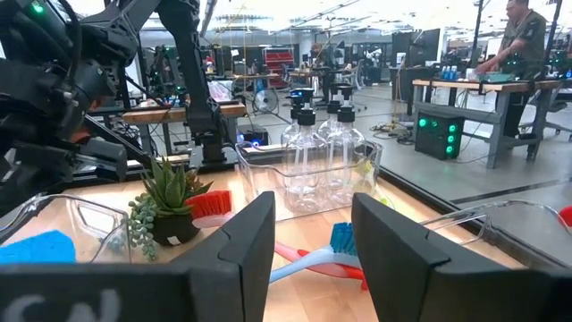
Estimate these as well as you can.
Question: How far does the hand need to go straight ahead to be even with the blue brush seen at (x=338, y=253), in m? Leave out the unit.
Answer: 0.18

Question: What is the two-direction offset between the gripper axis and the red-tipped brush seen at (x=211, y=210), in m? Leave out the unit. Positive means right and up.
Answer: -0.11, -0.15

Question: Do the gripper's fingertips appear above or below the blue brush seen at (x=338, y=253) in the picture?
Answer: above

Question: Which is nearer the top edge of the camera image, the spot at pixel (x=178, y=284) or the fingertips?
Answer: the fingertips

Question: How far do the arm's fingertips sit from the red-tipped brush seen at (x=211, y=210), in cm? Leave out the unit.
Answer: 31

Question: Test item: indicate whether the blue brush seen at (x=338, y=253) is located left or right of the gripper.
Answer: right

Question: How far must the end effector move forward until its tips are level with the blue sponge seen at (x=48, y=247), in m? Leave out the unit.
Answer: 0.17

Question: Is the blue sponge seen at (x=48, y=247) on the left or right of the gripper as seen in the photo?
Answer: left

